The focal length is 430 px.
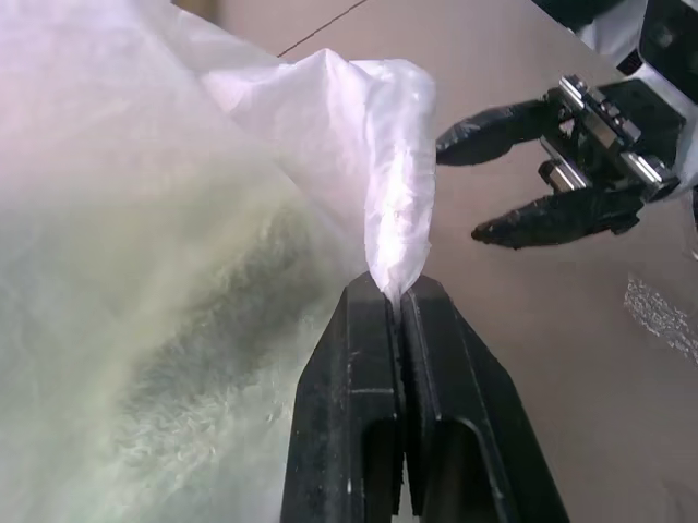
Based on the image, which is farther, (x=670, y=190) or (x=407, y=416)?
(x=670, y=190)

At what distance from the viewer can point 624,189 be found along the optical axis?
185mm

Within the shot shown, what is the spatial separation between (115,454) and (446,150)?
0.173 meters

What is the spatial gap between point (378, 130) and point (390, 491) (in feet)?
0.264

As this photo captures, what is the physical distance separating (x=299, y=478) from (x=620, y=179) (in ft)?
0.648

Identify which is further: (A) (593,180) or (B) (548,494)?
(A) (593,180)

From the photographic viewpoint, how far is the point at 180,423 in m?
0.093

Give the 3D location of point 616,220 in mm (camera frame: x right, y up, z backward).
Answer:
(120, 19, -192)

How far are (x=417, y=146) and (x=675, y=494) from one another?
26.9 centimetres

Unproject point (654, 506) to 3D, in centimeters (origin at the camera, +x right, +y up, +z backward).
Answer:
(16.3, -13.1, -22.7)

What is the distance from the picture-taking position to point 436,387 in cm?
6.1

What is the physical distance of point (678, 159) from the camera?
7.46 inches

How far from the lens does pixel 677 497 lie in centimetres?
23.9

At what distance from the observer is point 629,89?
0.651ft

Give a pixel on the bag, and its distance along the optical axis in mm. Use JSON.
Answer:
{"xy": [371, 143], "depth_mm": 107}

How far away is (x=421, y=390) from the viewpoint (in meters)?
0.061

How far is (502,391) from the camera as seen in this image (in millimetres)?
62

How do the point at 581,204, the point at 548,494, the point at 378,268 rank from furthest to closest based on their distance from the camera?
the point at 581,204
the point at 378,268
the point at 548,494
